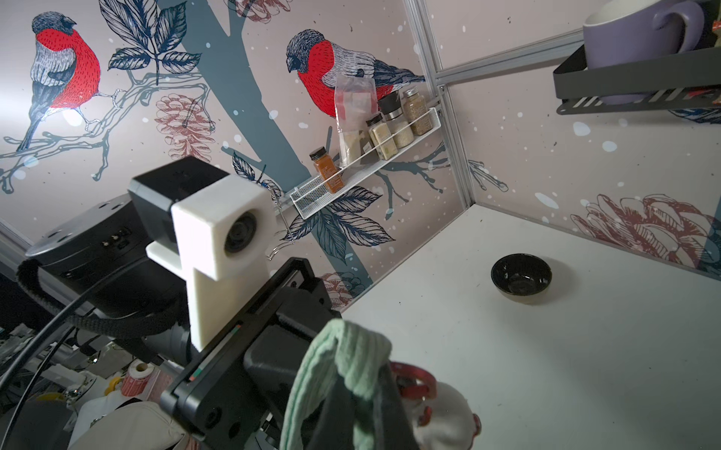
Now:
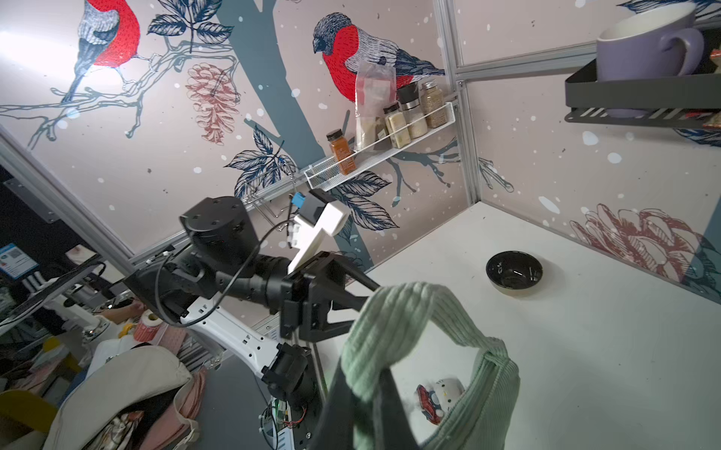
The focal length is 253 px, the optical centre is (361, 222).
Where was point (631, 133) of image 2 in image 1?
[623, 119]
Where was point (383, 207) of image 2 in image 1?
[377, 221]
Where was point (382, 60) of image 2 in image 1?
[359, 73]
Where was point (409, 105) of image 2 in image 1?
[392, 114]
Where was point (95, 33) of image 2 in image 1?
[50, 74]
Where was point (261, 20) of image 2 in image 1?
[230, 44]
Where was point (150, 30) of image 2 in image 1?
[111, 66]
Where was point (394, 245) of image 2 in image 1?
[391, 259]
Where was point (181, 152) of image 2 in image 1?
hidden
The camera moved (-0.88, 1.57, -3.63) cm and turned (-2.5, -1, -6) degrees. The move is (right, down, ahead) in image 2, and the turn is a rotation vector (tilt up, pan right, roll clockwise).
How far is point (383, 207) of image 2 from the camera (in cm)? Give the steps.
In image 1: (377, 221)
Lens distortion: small
Corrected for the turn = (377, 221) rotated by (2.5, 1, 6) degrees = (382, 212)
Parallax in y = 212 - 207 = 5 px, too small to triangulate
Depth by eye ~ 88.2 cm
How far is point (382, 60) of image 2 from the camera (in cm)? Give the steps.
In image 1: (359, 73)
Lens distortion: small, but non-square pixels can throw off triangulation
Depth by eye ~ 70.7 cm
